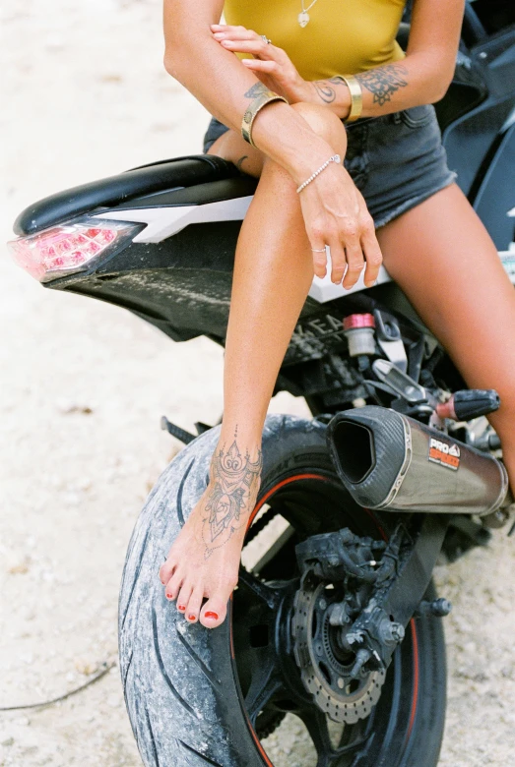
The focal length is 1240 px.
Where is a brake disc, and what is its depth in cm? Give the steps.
Pixel: (328, 657)
Edges: (300, 582), (354, 722)
Apparent span = √((354 - 300)² + (722 - 582)²) = 150 px
Physical span ≈ 20.9 cm
Distance from the camera = focal length × physical span / apparent span = 1240 × 20.9 / 150 = 172.8 cm
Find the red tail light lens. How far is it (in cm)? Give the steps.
Pixel: (67, 248)
Edges: (16, 262), (137, 227)
Apparent span = √((137 - 16)² + (262 - 227)²) = 126 px
Physical span ≈ 15.5 cm
Distance from the camera = focal length × physical span / apparent span = 1240 × 15.5 / 126 = 152.5 cm
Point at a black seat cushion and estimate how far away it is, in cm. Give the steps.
Pixel: (123, 190)
Edges: (15, 221), (229, 162)
Apparent span = √((229 - 15)² + (221 - 162)²) = 222 px
Physical span ≈ 28.2 cm
Distance from the camera = focal length × physical span / apparent span = 1240 × 28.2 / 222 = 157.5 cm
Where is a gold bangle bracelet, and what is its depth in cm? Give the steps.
Pixel: (255, 110)
Edges: (241, 135), (272, 90)
Apparent span = √((272 - 241)² + (135 - 90)²) = 55 px
Physical span ≈ 6.8 cm
Distance from the camera = focal length × physical span / apparent span = 1240 × 6.8 / 55 = 153.3 cm
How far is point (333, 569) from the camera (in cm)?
172.1
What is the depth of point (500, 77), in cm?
201.3
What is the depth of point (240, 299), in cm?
159.6
